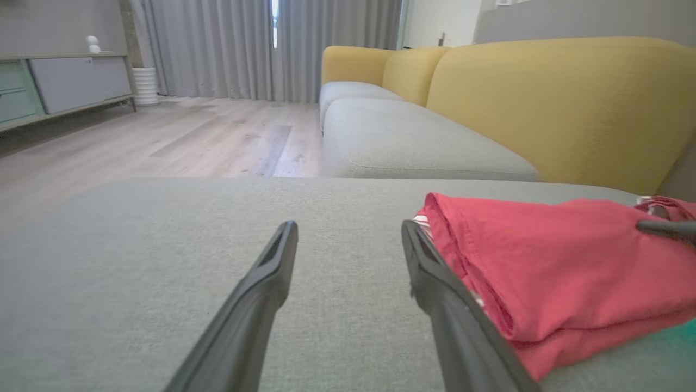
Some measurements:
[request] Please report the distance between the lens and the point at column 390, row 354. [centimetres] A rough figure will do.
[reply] 18 centimetres
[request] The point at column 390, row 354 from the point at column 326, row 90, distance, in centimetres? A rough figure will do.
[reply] 218 centimetres
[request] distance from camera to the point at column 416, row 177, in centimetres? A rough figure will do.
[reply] 64 centimetres
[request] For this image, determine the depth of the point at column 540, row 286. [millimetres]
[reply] 201 millimetres
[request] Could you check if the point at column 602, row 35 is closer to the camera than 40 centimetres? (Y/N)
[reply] N
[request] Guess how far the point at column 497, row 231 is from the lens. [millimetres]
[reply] 229 millimetres
